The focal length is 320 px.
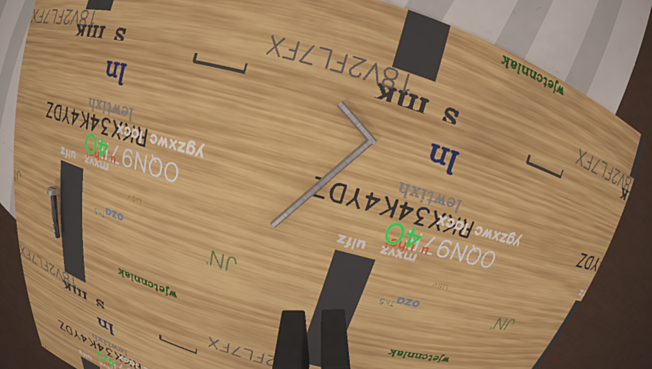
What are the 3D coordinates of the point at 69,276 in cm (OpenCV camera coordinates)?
(-19.5, 7.0, 18.4)

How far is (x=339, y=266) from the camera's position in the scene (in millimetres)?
172

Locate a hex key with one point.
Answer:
(334, 170)

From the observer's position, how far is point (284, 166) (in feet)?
0.525

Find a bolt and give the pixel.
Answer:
[54, 193]

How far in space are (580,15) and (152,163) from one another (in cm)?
26.8

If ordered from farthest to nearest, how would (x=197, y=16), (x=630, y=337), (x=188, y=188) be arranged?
(x=630, y=337)
(x=188, y=188)
(x=197, y=16)

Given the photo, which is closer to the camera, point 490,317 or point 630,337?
point 490,317

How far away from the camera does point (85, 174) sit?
6.46 inches

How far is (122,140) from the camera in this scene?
0.158 m

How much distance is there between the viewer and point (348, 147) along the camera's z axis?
157 mm

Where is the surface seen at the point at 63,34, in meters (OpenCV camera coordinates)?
(-0.168, -0.096, 0.142)

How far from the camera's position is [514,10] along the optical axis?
13.7 centimetres

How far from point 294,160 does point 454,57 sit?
0.096 meters

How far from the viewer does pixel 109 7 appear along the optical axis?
139 millimetres

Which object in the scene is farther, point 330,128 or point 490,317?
point 490,317

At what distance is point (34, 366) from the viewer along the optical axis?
1.310m

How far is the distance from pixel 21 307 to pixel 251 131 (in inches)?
83.48

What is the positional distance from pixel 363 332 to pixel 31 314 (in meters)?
2.050
